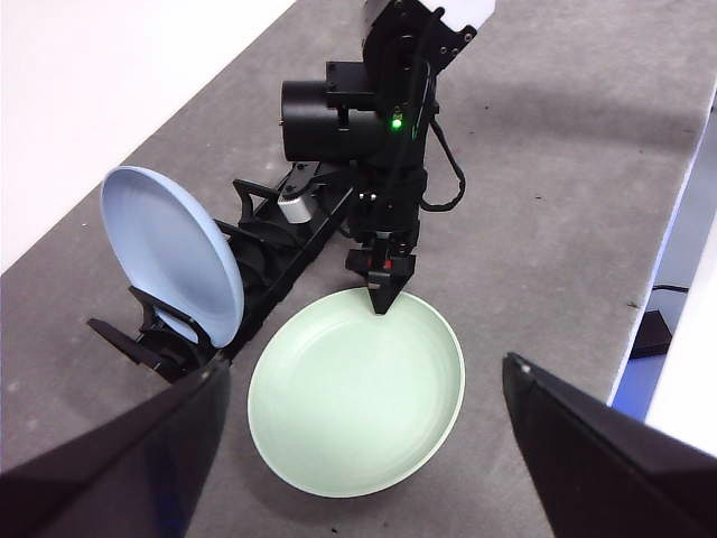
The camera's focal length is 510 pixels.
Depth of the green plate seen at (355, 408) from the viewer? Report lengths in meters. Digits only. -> 0.46
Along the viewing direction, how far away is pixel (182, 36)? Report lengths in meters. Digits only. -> 0.88
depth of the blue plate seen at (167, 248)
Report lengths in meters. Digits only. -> 0.54
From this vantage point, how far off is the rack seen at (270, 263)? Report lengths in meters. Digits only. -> 0.56
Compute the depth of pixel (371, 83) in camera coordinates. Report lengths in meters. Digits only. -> 0.37
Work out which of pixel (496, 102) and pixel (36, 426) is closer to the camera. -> pixel (36, 426)
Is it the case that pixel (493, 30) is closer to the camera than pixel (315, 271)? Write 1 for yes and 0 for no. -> 0
